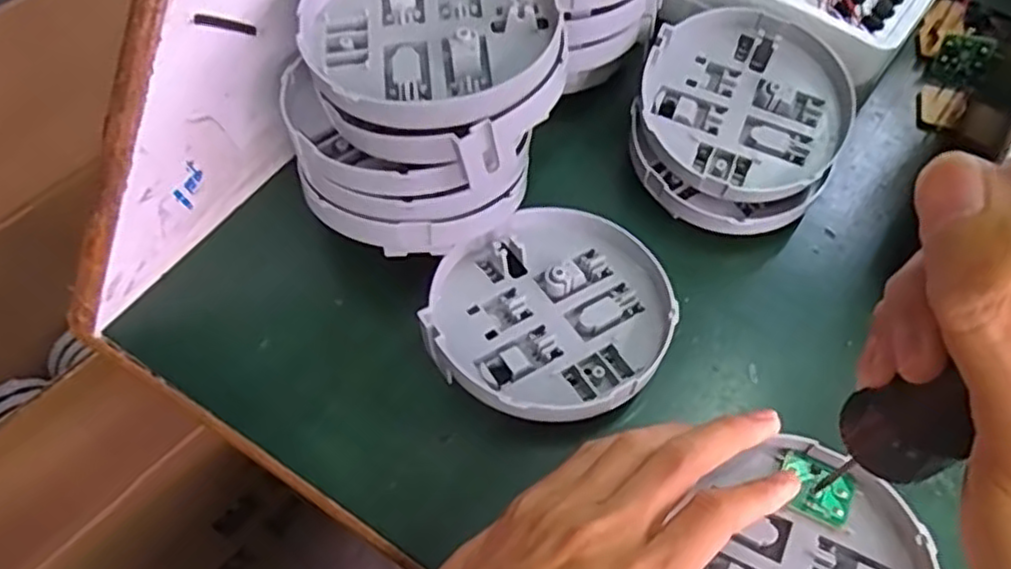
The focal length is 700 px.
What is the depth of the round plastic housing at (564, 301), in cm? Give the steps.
Edges: (417, 314), (679, 314)
Real span: about 11.6 cm
Span in the image = 679 - 417 = 262 px
Depth = focal length * real span / span in the image = 700 * 11.6 / 262 = 31.0 cm
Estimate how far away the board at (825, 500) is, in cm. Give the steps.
Edges: (780, 465), (853, 498)
Real span: about 3.3 cm
Span in the image = sqrt((853 - 780)^2 + (498 - 465)^2) = 80 px
Depth = focal length * real span / span in the image = 700 * 3.3 / 80 = 28.9 cm
